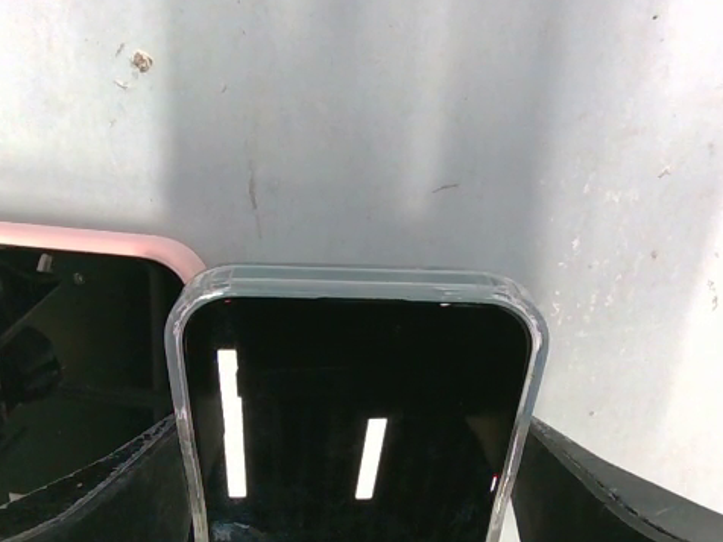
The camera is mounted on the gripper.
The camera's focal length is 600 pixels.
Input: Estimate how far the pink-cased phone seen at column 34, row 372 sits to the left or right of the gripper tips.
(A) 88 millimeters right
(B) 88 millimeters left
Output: B
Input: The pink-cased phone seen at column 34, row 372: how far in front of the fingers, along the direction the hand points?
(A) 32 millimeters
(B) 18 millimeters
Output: B
